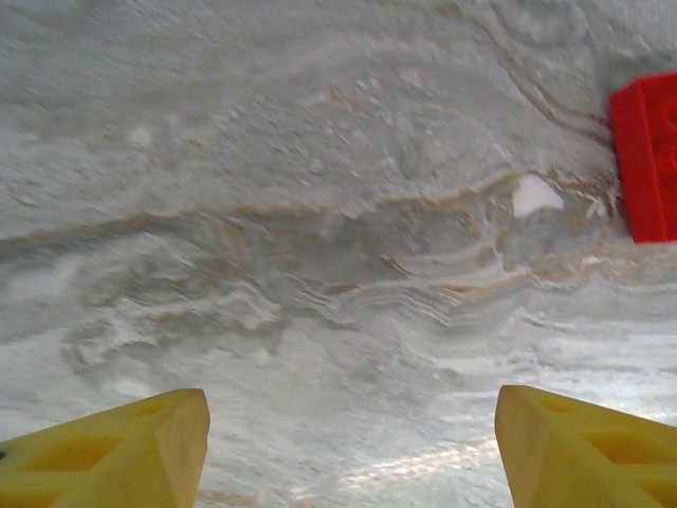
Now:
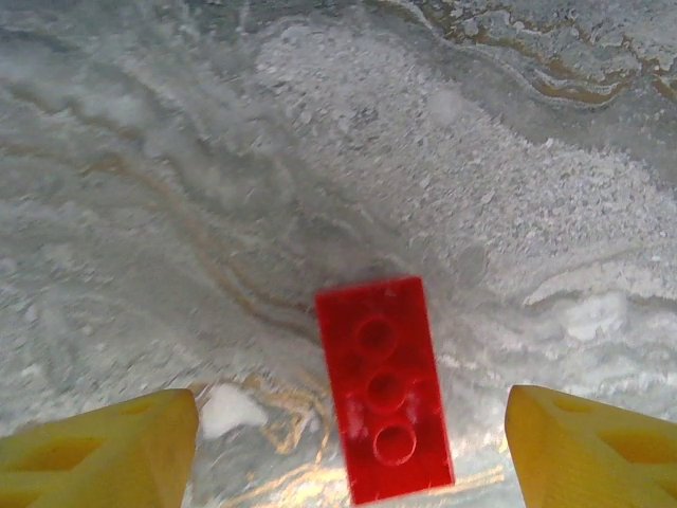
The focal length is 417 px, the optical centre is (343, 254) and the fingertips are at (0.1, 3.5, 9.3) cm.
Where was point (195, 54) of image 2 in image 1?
out of view
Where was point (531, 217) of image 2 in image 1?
out of view
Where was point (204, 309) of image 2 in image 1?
[516, 117]
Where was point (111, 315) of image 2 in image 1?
[447, 121]
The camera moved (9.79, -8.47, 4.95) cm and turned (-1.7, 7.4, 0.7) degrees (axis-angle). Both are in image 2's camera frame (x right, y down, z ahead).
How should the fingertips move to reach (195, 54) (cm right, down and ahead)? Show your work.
Same point in image 1: out of view, so can't triangulate
Depth: about 13.5 cm
Right of the camera: about -4.9 cm
Down from the camera: about -6.6 cm
Offset = (right, down, depth) - fingertips = (-4.9, -6.6, 13.5) - (0.1, 3.5, 9.3) = (-5.0, -10.1, 4.2) cm
Would the fingertips close on that exact spot? no
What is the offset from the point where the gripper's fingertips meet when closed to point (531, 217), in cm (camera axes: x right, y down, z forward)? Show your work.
Same point in image 1: out of view, so can't triangulate
Depth: about 14.6 cm
Right of the camera = (x - centre x) * depth / focal length = (531 - 343) * 14.6 / 417 = 6.6 cm
Down from the camera = (y - centre y) * depth / focal length = (217 - 254) * 14.6 / 417 = -1.3 cm
Offset = (right, down, depth) - fingertips = (6.6, -1.3, 14.6) - (0.1, 3.5, 9.3) = (6.5, -4.8, 5.3) cm
Would the fingertips close on that exact spot? no
